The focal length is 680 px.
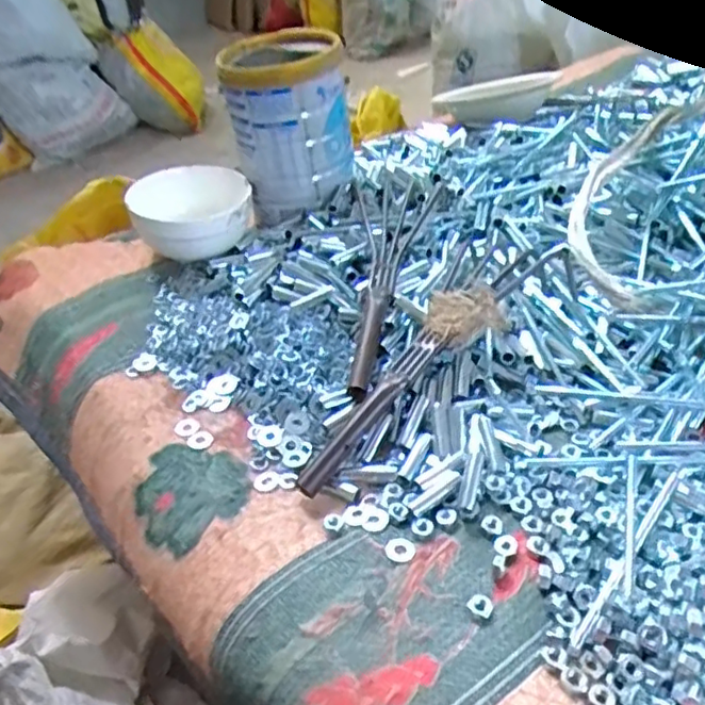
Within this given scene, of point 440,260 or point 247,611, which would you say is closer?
point 247,611

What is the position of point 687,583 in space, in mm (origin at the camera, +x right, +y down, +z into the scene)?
(189, 130, 383)

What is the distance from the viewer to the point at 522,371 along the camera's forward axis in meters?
0.55

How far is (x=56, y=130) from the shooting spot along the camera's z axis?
2.38 metres

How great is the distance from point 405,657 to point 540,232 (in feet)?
1.46

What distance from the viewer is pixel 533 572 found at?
421 mm

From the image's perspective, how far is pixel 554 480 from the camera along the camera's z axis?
0.47 m

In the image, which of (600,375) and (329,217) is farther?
(329,217)

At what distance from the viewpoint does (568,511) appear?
0.45 m

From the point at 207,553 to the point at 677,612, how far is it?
0.28 meters

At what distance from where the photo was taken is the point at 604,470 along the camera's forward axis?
18.74 inches

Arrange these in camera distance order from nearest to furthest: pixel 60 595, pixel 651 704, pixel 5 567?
pixel 651 704, pixel 60 595, pixel 5 567

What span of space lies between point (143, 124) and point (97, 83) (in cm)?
20.6

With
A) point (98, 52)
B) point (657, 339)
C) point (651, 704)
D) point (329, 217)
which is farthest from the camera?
point (98, 52)

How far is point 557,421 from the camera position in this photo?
52.4 cm

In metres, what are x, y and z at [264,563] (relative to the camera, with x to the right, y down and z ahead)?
(-0.056, 0.134, 0.431)

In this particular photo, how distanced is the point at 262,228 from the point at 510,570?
482mm

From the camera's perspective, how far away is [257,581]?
1.385 feet

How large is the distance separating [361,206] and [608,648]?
0.47 m

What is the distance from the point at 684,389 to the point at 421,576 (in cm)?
26.2

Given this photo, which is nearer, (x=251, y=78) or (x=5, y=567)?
(x=251, y=78)

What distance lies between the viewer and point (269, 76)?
0.68 meters

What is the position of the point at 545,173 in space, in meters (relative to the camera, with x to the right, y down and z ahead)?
(0.214, -0.198, 0.751)
